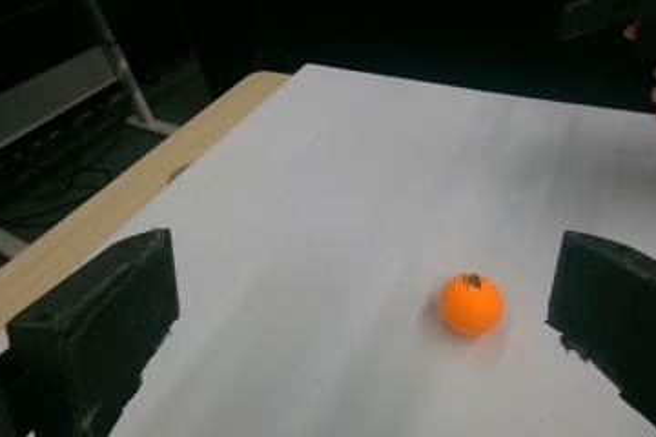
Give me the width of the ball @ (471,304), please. roughly 4.0 cm
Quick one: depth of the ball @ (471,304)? Roughly 24.5 cm.
